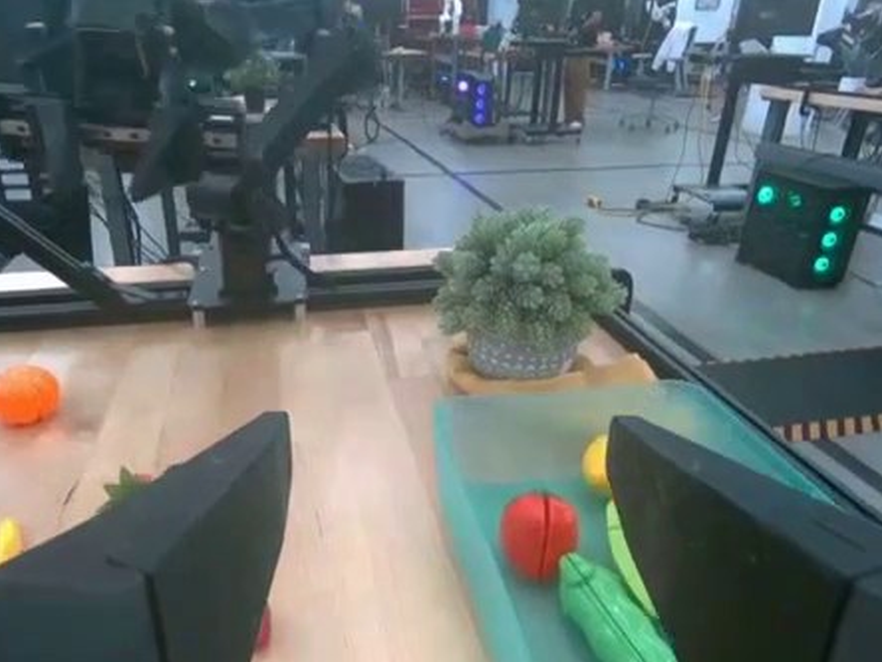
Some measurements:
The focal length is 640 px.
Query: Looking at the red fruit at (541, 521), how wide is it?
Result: I'd estimate 4.2 cm.
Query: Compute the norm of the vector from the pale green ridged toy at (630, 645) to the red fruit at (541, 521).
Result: ~7.8 cm
